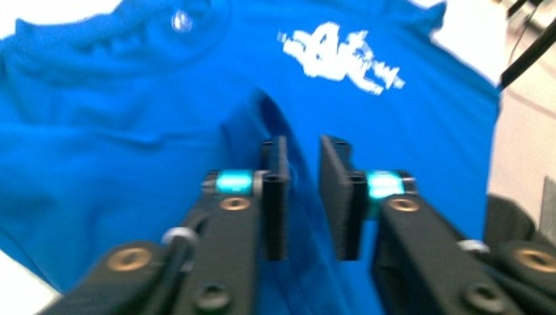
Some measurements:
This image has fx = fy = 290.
Pixel 446,53 is more remote from the camera than pixel 310,118 by 7.8 cm.
Looking through the camera, pixel 39,66 is about 13.3 cm away.
From where the picture was taken, pixel 505,232 is about 33.4 cm away.
The vector from pixel 485,41 to pixel 362,189 has a length of 31.7 cm.
Between pixel 362,189 and pixel 485,41, the one lying at greater depth is pixel 485,41.
